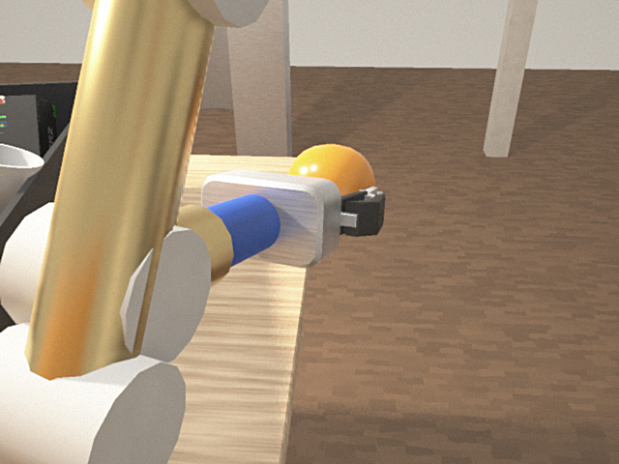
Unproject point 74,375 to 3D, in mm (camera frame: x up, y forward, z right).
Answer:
(-57, 219, -94)

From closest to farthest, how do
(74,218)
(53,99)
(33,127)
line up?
(74,218) < (33,127) < (53,99)

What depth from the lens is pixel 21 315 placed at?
25.1 cm

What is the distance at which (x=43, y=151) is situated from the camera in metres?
0.680

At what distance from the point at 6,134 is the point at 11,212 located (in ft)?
0.892

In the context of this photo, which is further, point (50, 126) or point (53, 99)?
point (53, 99)

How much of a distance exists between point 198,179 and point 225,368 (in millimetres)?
427

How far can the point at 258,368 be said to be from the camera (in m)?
0.528

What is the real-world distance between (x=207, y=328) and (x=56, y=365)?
1.192 feet

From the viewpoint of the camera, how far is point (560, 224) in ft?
8.215

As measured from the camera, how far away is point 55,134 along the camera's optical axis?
2.385 ft

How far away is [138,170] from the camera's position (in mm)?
221

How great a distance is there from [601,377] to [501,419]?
0.391 m

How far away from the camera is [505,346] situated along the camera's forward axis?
1.833 metres

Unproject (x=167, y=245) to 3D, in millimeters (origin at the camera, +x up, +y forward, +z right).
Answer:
(-6, 240, -62)

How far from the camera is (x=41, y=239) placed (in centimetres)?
24.5

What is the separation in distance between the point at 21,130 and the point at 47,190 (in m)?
0.190

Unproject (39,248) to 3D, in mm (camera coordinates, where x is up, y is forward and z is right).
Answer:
(-7, 242, -119)

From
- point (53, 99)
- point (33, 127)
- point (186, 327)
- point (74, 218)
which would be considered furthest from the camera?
point (53, 99)

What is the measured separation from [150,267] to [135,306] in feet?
0.057

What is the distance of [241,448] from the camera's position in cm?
45.2

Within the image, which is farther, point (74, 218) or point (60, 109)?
point (60, 109)

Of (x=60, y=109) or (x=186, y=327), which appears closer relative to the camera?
(x=186, y=327)
